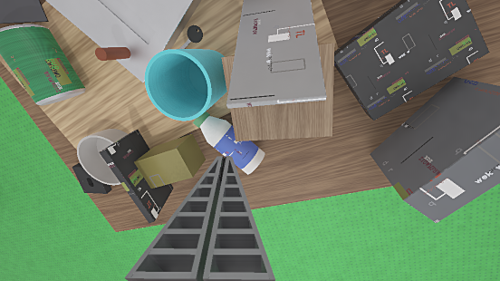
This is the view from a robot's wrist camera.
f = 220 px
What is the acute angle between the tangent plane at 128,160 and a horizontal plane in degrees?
79 degrees
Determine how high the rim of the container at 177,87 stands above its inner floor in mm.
112 mm
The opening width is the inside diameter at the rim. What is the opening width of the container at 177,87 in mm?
75 mm
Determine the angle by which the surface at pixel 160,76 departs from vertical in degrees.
1 degree
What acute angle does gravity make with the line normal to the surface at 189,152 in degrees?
90 degrees
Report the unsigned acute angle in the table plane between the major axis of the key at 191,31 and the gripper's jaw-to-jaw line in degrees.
30 degrees
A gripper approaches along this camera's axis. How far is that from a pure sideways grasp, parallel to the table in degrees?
64 degrees
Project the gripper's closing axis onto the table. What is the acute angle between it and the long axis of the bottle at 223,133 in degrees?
41 degrees
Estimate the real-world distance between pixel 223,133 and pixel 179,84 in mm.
100 mm
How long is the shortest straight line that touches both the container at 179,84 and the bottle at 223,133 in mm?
15 mm
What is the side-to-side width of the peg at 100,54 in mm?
17 mm
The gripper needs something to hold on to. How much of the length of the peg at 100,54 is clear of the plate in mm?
50 mm
